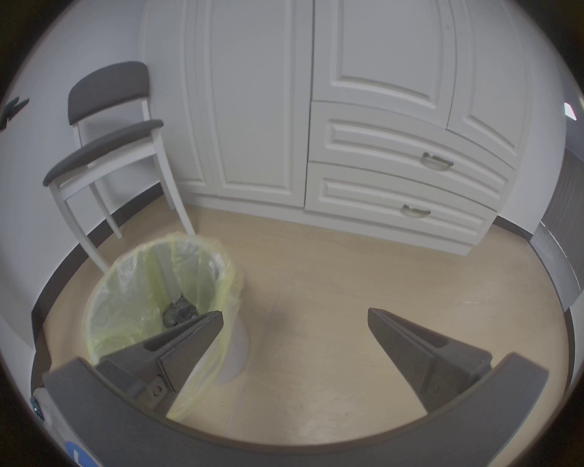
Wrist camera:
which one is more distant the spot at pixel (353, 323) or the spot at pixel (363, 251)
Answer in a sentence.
That's the spot at pixel (363, 251).
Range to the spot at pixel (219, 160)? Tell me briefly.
54.8 centimetres or so.
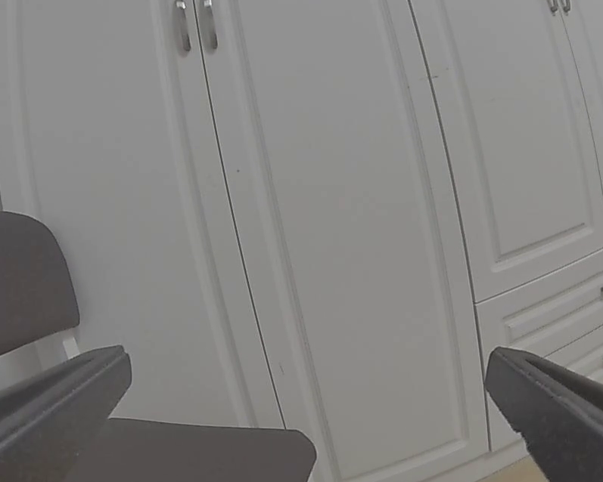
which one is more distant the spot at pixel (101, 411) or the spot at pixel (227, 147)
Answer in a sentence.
That's the spot at pixel (227, 147).
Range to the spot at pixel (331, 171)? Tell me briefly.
65.6 centimetres or so.
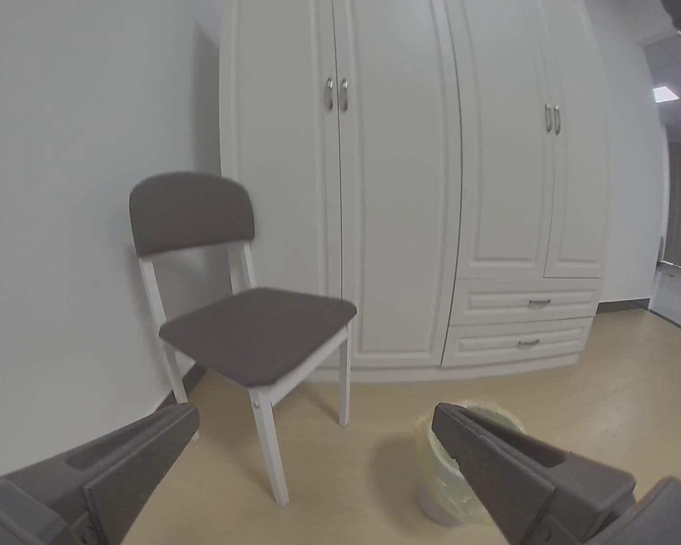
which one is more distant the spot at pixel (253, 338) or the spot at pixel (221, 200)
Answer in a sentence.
That's the spot at pixel (221, 200).
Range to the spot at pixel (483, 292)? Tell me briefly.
89.5 centimetres or so.
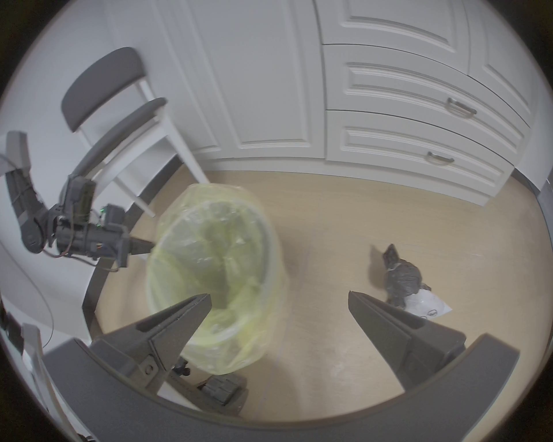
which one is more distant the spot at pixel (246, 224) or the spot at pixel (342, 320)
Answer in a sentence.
That's the spot at pixel (342, 320).
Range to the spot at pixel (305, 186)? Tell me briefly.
56.8 centimetres or so.
